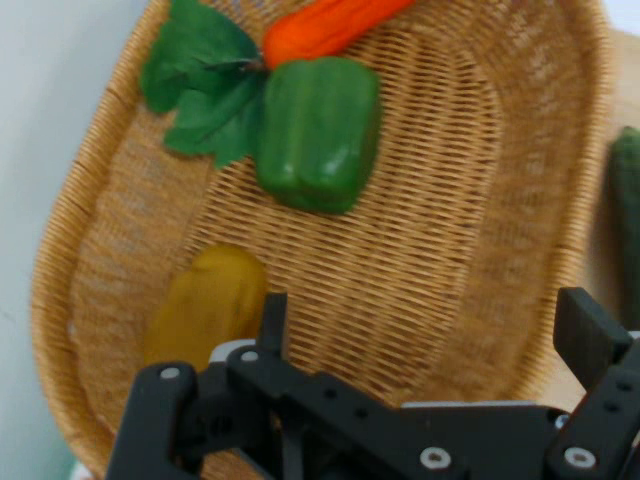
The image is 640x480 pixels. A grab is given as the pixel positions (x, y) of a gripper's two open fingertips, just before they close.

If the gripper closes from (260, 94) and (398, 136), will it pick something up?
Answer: Yes

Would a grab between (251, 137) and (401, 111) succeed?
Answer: Yes

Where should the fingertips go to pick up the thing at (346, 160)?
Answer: [[251, 131], [393, 146]]

